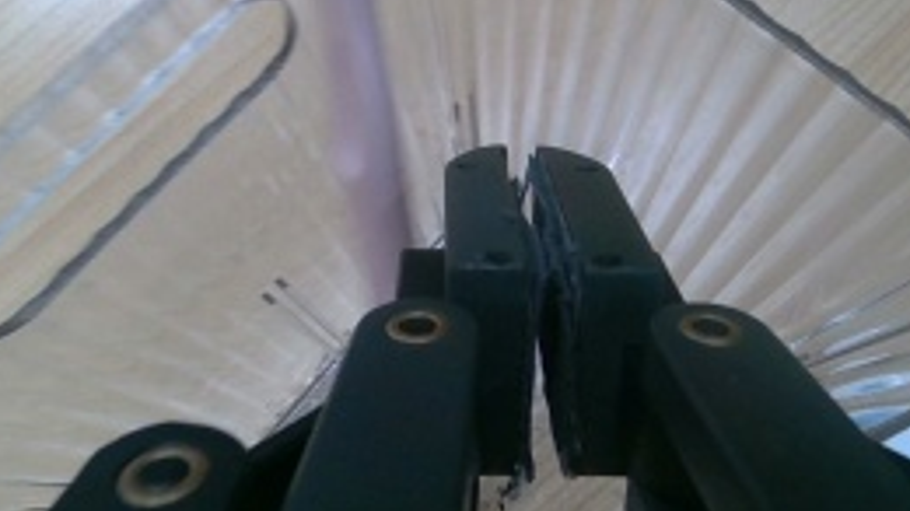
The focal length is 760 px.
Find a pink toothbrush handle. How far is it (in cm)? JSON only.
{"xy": [351, 33], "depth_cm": 21.3}
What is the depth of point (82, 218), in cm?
19.7
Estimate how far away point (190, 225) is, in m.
0.195
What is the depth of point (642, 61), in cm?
20.5
